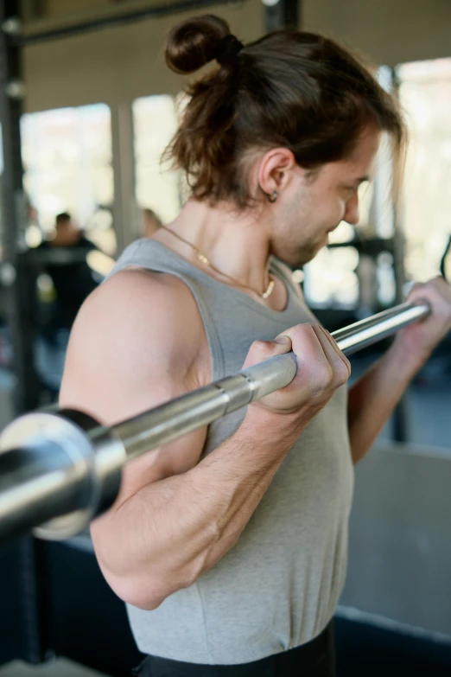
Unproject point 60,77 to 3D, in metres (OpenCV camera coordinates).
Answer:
(-1.26, -1.99, 5.49)

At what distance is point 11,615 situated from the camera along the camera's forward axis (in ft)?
9.54

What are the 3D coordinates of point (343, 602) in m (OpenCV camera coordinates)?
(0.43, 0.96, 2.61)

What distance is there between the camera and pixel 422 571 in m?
2.45

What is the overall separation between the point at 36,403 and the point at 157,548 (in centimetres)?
196

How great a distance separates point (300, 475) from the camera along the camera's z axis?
1.01 m

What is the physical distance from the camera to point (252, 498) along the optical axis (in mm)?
848

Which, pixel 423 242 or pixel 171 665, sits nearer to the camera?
pixel 171 665

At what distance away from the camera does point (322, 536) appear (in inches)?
41.2

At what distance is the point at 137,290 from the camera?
890 mm

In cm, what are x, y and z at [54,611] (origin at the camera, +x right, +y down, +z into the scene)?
(-70, 112, 295)

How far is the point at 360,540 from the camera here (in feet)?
8.50

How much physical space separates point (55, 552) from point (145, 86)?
10.8 ft

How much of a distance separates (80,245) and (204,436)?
428cm

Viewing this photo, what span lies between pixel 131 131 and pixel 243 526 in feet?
16.0

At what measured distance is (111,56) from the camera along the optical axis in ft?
16.6

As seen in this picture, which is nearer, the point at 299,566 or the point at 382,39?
the point at 299,566

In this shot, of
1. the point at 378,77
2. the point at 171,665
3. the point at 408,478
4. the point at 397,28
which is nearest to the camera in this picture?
the point at 171,665

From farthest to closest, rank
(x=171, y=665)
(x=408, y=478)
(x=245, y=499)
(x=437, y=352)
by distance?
(x=437, y=352) → (x=408, y=478) → (x=171, y=665) → (x=245, y=499)

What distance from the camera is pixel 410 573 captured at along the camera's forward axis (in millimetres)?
2479

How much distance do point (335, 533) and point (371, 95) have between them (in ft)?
2.20

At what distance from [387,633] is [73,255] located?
3.16 meters

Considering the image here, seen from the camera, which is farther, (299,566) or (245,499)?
(299,566)
